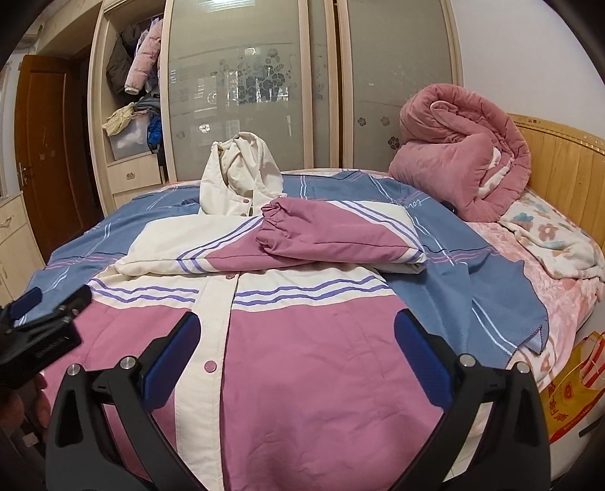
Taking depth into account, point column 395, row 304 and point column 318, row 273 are 4.9 in apart.
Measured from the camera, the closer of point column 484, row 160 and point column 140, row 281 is point column 140, row 281.
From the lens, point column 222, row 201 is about 21.9 in away.
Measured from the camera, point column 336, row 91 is 40.9 in away.
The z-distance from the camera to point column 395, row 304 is 11.0 in.
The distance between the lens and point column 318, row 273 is 13.7 in.
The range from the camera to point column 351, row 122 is 43.6 in.
